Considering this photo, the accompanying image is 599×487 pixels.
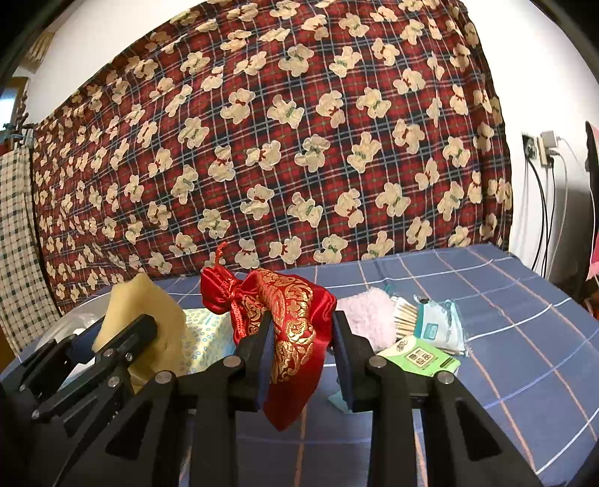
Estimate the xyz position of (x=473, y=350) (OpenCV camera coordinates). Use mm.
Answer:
(185, 99, 183)

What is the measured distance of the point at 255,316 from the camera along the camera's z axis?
0.129m

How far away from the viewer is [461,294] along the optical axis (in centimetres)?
28.5

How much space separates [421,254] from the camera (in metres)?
0.449

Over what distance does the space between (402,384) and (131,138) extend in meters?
0.654

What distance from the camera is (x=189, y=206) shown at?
0.449 m

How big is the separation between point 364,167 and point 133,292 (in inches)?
17.00

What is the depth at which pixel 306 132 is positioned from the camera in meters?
0.395

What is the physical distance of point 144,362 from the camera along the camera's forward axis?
0.110 meters

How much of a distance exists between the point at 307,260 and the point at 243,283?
361mm

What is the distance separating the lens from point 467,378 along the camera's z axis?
153mm

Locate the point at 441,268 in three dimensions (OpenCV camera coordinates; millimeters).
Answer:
(261, 20, 376)

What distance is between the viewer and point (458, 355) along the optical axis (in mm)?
185

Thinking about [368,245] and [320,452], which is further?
[368,245]

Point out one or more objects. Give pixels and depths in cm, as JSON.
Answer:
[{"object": "red brocade pouch", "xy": [288, 330], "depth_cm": 10.2}, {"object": "green card", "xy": [419, 360], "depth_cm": 16.5}]

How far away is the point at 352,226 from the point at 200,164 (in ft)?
1.129

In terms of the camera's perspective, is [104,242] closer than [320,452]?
No

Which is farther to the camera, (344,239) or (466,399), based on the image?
(344,239)
